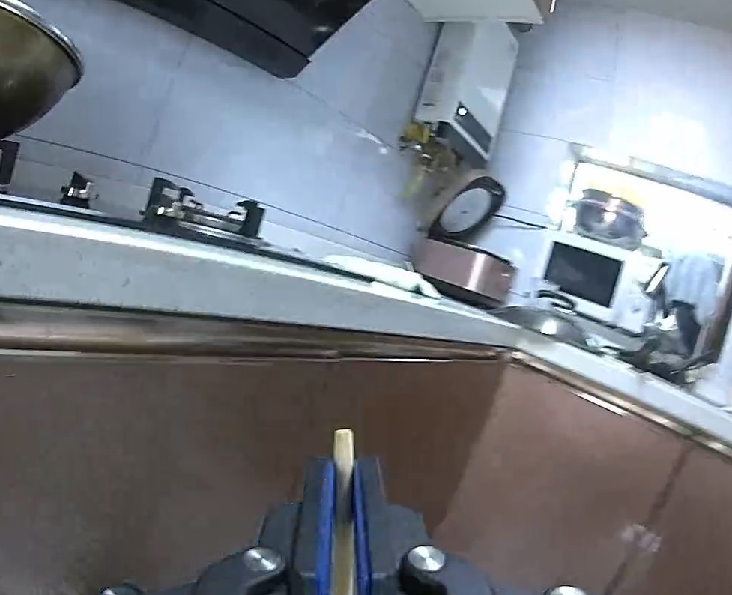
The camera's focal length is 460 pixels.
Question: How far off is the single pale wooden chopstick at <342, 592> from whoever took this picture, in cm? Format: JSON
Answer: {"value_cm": 11.6}

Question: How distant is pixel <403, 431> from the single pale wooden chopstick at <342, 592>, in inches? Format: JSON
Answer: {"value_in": 22.3}

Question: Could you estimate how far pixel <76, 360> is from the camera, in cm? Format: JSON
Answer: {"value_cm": 25.8}

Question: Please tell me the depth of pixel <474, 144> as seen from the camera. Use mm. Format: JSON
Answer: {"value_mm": 1423}

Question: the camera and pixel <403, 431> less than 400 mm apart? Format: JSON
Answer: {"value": false}

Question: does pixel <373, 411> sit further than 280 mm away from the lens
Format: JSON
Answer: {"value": true}

